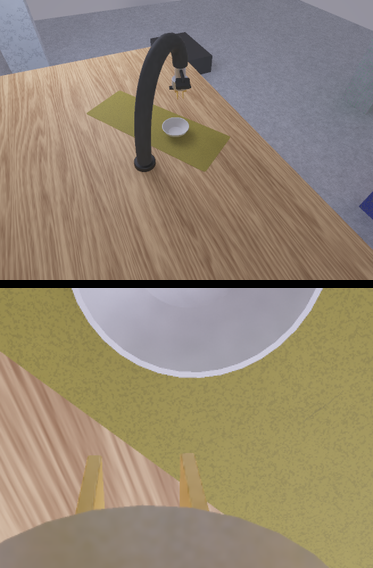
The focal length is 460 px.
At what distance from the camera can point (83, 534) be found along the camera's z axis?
5.2 centimetres

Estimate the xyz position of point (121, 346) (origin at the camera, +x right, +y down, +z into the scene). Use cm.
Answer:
(-3.3, -4.1, 23.0)

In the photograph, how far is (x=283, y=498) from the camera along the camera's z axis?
0.325 m

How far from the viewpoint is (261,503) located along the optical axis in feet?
1.067

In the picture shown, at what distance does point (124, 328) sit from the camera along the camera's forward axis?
0.787 feet

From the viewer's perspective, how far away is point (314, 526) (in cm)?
33.8

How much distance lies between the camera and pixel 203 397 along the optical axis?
0.288m

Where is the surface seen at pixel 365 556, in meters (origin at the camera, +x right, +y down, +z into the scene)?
(0.132, 0.095, 0.354)

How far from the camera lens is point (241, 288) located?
25.6cm

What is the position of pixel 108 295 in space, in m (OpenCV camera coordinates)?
(-0.041, -0.069, 0.237)

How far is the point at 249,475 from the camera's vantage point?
31.5 centimetres

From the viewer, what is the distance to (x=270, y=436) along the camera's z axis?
0.997 ft
